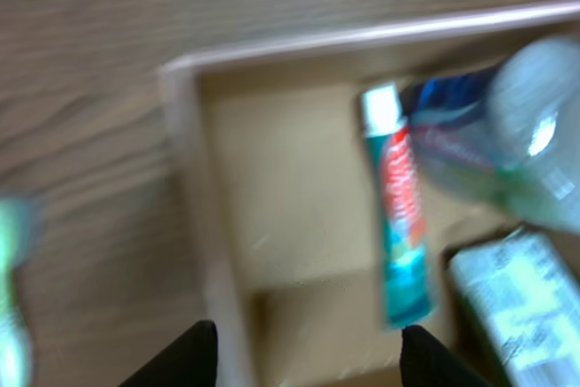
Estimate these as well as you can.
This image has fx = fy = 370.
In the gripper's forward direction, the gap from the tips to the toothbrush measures 0.103m.
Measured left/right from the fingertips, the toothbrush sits 0.165m left.
